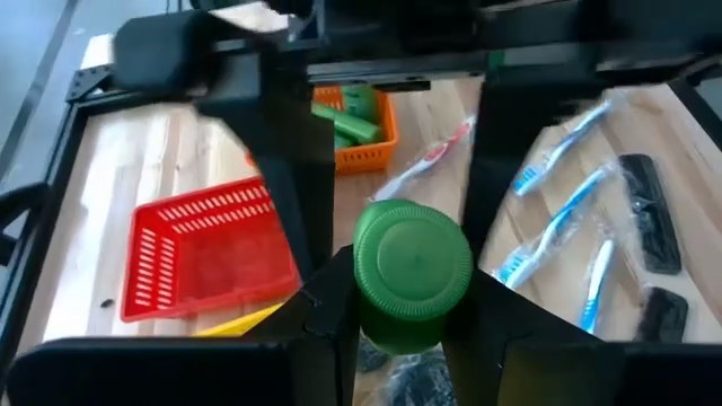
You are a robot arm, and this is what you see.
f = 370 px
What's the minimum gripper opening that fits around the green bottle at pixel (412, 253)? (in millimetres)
24

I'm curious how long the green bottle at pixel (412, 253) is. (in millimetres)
34

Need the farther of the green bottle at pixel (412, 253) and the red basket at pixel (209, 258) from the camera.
red basket

